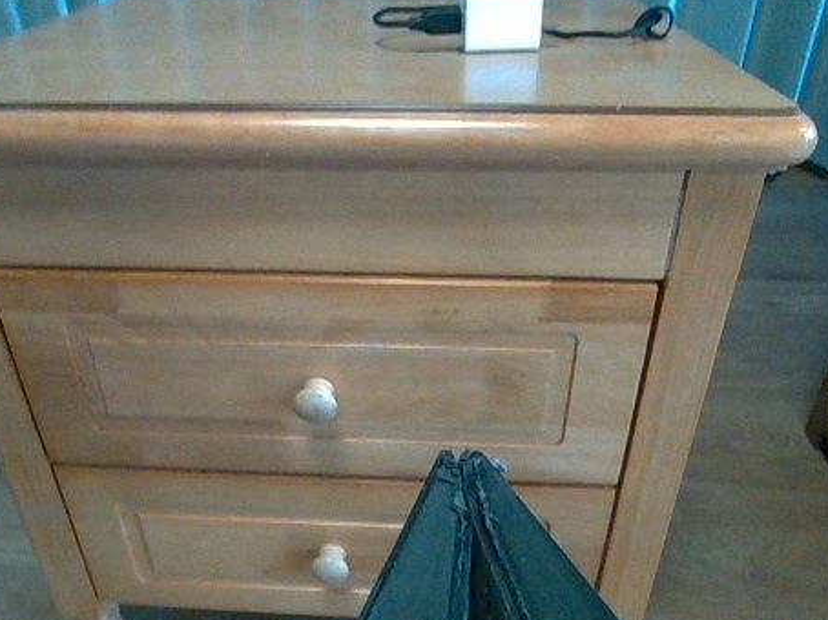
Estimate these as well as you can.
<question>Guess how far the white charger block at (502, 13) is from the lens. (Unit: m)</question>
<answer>0.431</answer>
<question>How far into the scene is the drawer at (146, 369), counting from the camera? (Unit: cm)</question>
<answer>43.3</answer>
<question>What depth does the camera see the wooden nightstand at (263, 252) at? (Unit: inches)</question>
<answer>15.3</answer>
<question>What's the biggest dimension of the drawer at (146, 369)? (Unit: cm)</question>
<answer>36.8</answer>
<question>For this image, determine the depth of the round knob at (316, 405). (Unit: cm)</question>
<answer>41.2</answer>
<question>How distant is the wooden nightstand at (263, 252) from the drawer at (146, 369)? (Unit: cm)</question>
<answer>11.0</answer>
